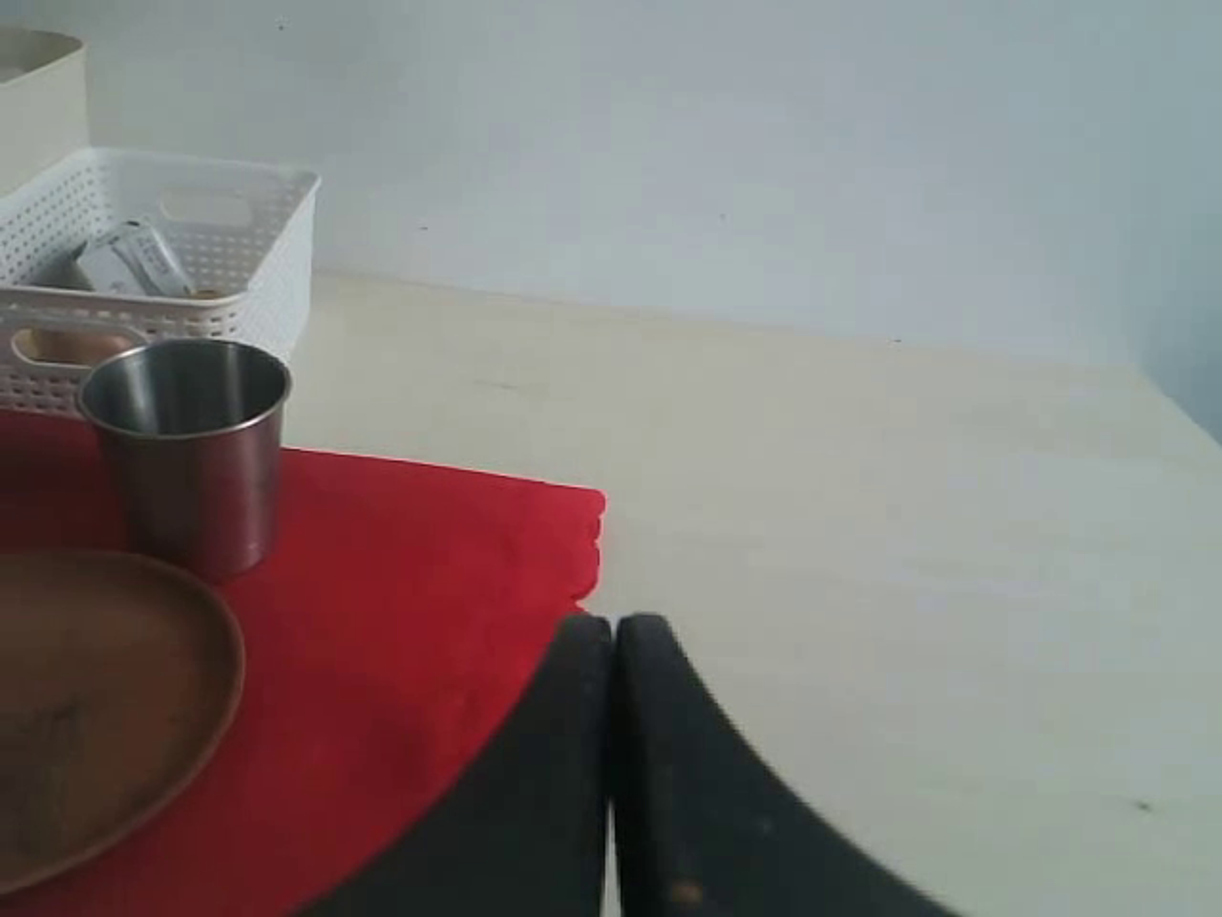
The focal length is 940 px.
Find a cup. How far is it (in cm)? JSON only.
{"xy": [184, 415], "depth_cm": 41.1}
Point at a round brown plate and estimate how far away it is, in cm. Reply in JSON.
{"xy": [121, 650], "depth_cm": 34.7}
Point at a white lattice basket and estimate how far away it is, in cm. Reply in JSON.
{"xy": [235, 220], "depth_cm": 61.6}
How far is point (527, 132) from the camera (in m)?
0.635
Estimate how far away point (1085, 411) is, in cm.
64.4
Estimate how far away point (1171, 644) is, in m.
0.444
